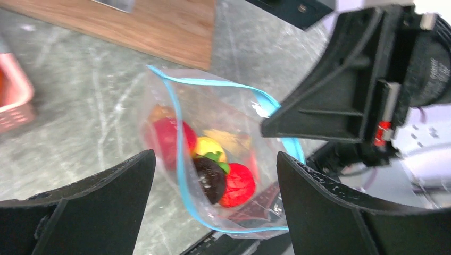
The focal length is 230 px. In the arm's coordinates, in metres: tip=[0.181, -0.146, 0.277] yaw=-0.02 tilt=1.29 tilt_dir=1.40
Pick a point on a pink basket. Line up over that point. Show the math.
Pink basket: pixel (21, 107)
Spot straight below the gripper: (186, 170)
Gap right in the picture ≈ -0.166 m
Gap up in the picture ≈ 0.081 m
Picture right, in the arm's axes = (cos(yaw), sin(yaw)) = (cos(-0.02), sin(-0.02)) = (1.000, -0.020)
Picture up, in the arm's axes = (-sin(yaw), cos(yaw)) = (0.020, 1.000)
Move = gap right · picture right + gap up · picture up = -0.166 · (1.000, -0.020) + 0.081 · (0.020, 1.000) = (-0.164, 0.084) m
Target = tip + move = (0.181, -0.146) + (-0.164, 0.084) = (0.017, -0.062) m
Distance to move = √((-0.164)² + 0.084²) = 0.184 m
Lined up before moving (within 0.02 m)? 0.184 ≥ 0.02, so no
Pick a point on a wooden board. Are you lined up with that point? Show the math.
Wooden board: pixel (166, 28)
Spot straight below the gripper: (186, 170)
Gap right in the picture ≈ -0.002 m
Gap up in the picture ≈ 0.315 m
Picture right, in the arm's axes = (cos(yaw), sin(yaw)) = (cos(-0.02), sin(-0.02)) = (1.000, -0.020)
Picture up, in the arm's axes = (-sin(yaw), cos(yaw)) = (0.020, 1.000)
Move = gap right · picture right + gap up · picture up = -0.002 · (1.000, -0.020) + 0.315 · (0.020, 1.000) = (0.004, 0.315) m
Target = tip + move = (0.181, -0.146) + (0.004, 0.315) = (0.185, 0.169) m
Distance to move = √(0.004² + 0.315²) = 0.315 m
Lined up (within 0.02 m)? 0.315 ≥ 0.02, so no
